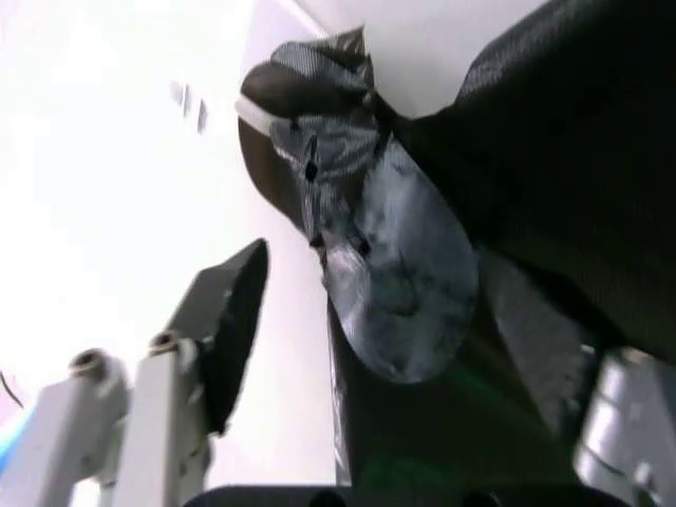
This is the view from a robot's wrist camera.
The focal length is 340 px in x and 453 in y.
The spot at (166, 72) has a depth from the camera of 0.23 meters.
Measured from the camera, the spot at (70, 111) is 0.29 meters away.
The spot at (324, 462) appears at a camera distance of 0.30 meters.
